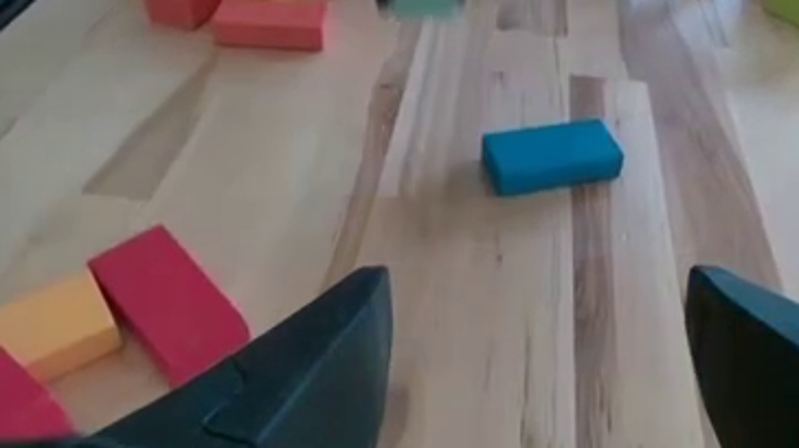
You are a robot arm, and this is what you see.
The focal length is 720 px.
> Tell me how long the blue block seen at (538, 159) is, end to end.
6.2 cm.
